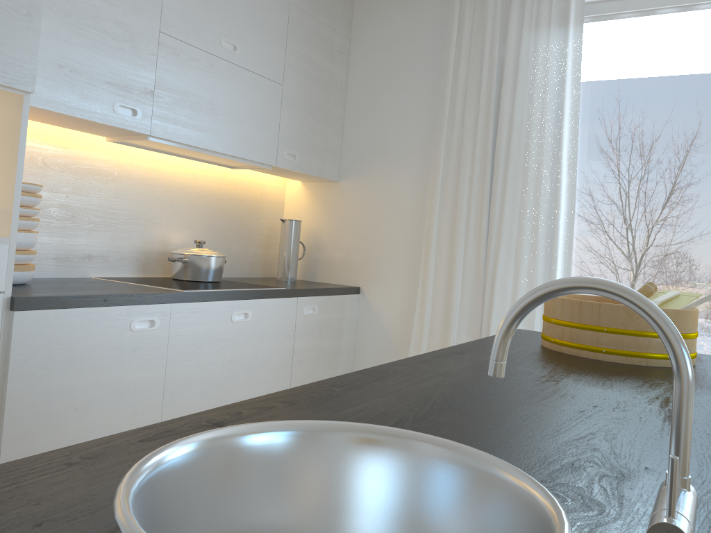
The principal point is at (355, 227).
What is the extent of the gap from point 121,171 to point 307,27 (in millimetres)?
1251

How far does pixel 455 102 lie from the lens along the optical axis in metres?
3.22

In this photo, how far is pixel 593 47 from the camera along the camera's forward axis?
119 inches

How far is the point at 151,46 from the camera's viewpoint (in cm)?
241

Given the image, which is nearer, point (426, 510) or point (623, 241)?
point (426, 510)

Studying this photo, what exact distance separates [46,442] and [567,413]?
5.41 ft

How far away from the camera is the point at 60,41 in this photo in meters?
2.08

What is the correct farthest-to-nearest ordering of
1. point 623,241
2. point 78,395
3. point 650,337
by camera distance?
point 623,241 > point 78,395 > point 650,337

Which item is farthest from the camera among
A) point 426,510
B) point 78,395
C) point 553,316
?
point 78,395

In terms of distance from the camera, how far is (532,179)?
9.70 ft

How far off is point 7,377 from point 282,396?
1285 millimetres

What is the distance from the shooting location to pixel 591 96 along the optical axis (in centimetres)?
302

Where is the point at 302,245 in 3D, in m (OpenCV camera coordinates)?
(-0.31, 0.10, 3.63)

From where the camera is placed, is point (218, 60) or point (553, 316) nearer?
point (553, 316)

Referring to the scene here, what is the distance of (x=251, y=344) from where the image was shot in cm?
271

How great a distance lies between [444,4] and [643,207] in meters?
1.50

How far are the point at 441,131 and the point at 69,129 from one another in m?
1.78

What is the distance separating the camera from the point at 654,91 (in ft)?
9.44

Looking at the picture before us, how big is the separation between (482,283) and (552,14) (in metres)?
1.35

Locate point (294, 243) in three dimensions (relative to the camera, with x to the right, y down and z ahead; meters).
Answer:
(-0.35, 0.09, 3.52)

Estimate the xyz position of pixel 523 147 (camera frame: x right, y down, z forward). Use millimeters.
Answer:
(823, -392, 3004)

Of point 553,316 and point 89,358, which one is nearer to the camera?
point 553,316

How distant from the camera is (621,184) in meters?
2.92
